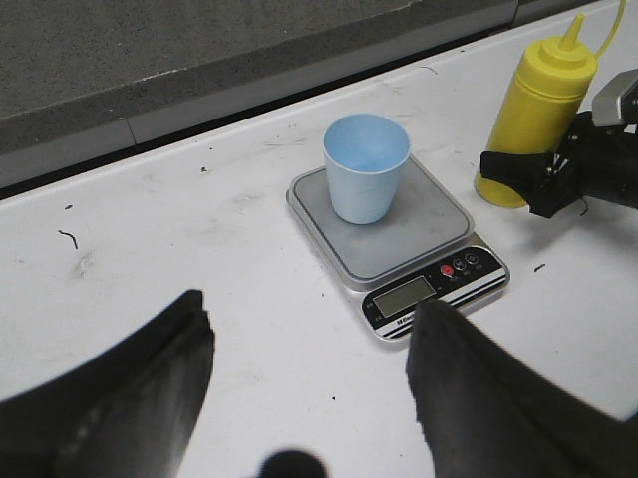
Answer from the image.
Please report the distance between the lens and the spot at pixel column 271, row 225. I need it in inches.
20.1 inches

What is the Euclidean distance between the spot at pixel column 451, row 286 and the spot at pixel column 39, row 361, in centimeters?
35.9 centimeters

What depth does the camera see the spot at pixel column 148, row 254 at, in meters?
0.486 meters

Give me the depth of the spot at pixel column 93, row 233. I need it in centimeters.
50.3 centimeters

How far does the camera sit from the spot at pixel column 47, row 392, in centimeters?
7.1 centimeters

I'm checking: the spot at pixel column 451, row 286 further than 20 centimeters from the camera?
yes

